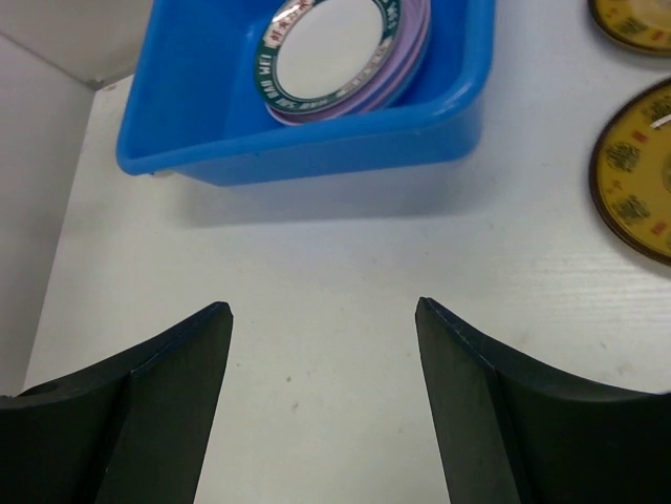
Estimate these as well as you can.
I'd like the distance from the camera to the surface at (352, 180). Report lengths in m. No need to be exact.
0.43 meters
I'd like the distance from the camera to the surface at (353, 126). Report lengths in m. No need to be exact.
0.29 meters
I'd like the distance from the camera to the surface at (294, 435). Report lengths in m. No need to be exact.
0.39 meters
